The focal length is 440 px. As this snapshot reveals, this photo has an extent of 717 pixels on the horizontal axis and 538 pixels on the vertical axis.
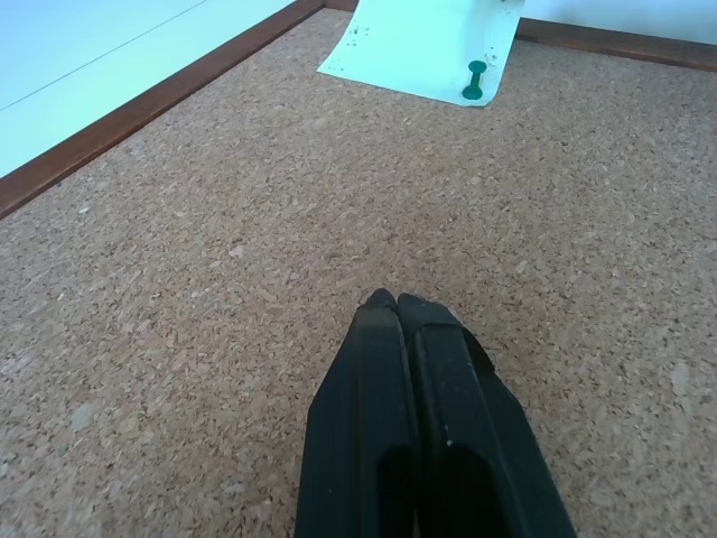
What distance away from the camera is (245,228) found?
12.9 cm

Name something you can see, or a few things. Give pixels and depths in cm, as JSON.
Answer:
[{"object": "green pushpin", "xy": [475, 82], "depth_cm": 16.5}]

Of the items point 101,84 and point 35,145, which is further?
point 101,84

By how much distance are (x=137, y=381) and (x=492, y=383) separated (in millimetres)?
78

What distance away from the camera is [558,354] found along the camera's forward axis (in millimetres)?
97

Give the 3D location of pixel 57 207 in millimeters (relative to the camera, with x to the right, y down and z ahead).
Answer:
(-98, -21, 142)

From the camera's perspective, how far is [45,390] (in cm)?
10.0

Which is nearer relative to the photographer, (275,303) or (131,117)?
(275,303)

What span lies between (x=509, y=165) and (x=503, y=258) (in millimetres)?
40

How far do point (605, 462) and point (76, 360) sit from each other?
0.385 feet

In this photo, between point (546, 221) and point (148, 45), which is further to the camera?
point (148, 45)

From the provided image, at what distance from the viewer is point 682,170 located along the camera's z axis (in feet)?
0.433

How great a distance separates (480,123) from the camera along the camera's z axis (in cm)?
15.5

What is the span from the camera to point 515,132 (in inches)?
5.91

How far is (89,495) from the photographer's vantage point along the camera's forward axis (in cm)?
8.5

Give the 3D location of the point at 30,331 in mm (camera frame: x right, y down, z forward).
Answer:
(-83, 15, 111)

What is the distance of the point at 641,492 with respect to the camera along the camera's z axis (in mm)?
79

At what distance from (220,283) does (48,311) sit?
0.046 meters
